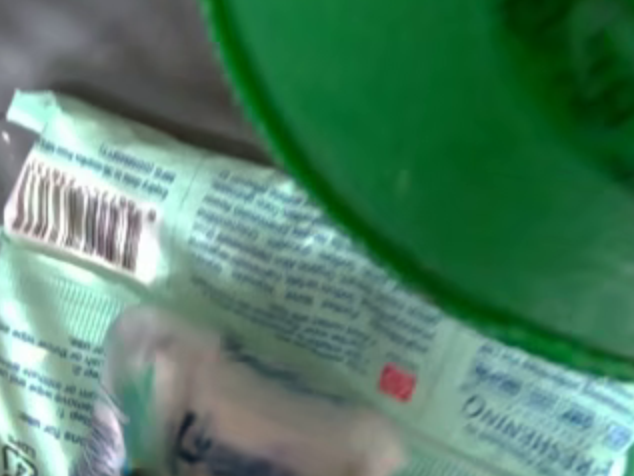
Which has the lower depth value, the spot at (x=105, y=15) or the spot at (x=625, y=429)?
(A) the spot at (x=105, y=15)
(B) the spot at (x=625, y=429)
B

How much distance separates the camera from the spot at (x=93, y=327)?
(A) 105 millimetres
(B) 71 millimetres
A

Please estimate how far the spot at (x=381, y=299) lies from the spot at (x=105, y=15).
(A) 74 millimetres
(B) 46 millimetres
A

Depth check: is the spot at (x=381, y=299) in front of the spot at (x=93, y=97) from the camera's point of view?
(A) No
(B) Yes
B

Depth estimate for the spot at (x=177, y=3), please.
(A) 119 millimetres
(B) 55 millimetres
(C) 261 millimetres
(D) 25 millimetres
A

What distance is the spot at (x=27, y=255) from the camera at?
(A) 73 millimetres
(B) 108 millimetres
B

